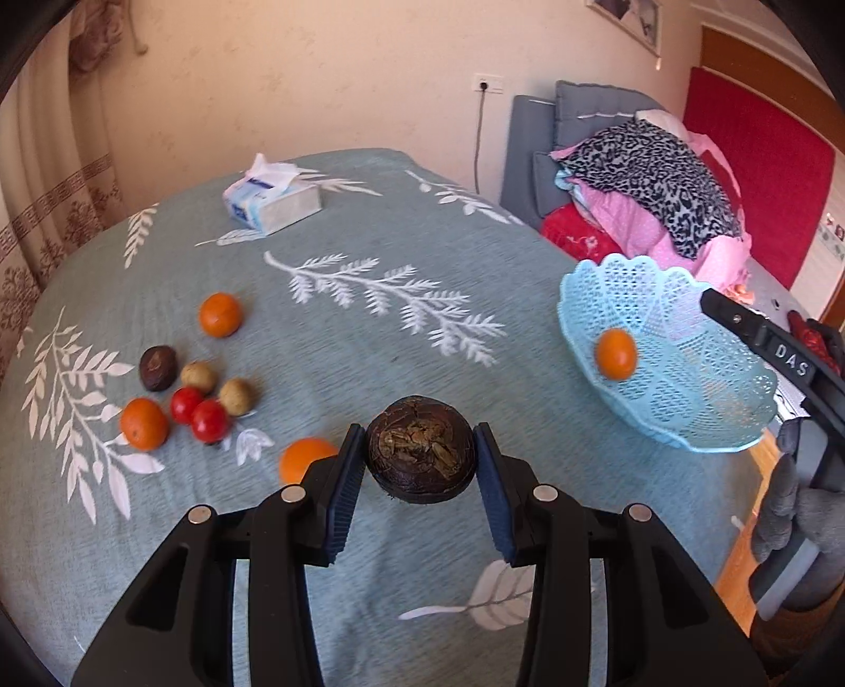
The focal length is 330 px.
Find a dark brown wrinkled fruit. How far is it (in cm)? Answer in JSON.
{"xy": [421, 456], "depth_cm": 10.0}
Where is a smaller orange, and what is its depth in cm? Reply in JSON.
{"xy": [221, 316], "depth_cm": 23.6}
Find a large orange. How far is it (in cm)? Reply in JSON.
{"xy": [309, 449], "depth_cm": 16.5}
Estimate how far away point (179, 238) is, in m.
0.359
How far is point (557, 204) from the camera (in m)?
1.348
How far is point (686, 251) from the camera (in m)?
0.828
